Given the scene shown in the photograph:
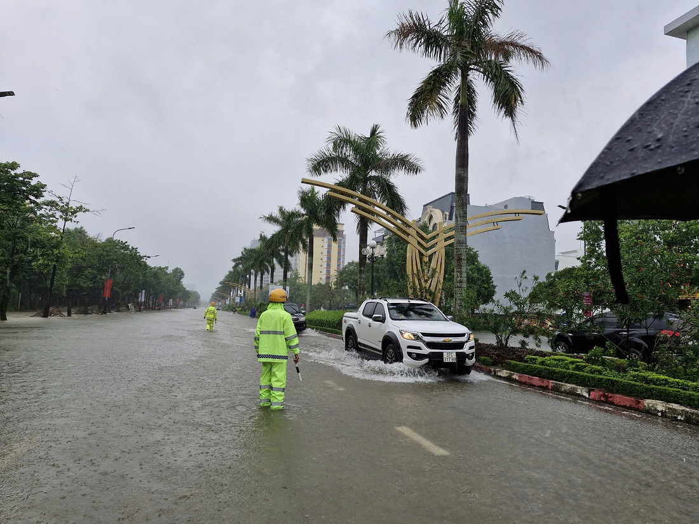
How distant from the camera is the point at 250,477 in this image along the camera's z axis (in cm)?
416

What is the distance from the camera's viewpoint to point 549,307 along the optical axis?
11.8 metres

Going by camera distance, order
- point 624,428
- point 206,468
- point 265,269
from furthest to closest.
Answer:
point 265,269
point 624,428
point 206,468

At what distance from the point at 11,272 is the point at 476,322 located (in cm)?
2994

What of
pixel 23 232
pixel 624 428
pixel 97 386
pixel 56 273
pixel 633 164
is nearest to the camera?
pixel 633 164

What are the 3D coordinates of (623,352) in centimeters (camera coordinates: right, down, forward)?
(599, 198, 1101)

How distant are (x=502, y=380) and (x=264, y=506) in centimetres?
825

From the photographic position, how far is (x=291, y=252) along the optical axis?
172ft

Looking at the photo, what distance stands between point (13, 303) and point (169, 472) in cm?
5908

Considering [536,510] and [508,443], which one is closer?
[536,510]

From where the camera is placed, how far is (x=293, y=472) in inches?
169

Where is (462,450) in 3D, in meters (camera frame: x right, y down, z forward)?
(1.15, 1.91, 5.11)

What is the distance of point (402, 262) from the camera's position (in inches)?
1983

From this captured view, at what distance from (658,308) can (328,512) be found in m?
8.51

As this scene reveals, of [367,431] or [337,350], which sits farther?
[337,350]

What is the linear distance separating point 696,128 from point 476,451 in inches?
176

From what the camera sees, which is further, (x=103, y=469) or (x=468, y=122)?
(x=468, y=122)

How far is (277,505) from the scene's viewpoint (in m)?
3.57

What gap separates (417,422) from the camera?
249 inches

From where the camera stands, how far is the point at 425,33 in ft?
52.9

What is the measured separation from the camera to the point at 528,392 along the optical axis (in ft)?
30.2

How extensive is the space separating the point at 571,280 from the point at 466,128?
6.26m

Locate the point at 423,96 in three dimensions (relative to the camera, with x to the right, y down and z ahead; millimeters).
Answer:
(2382, -5336, 16172)
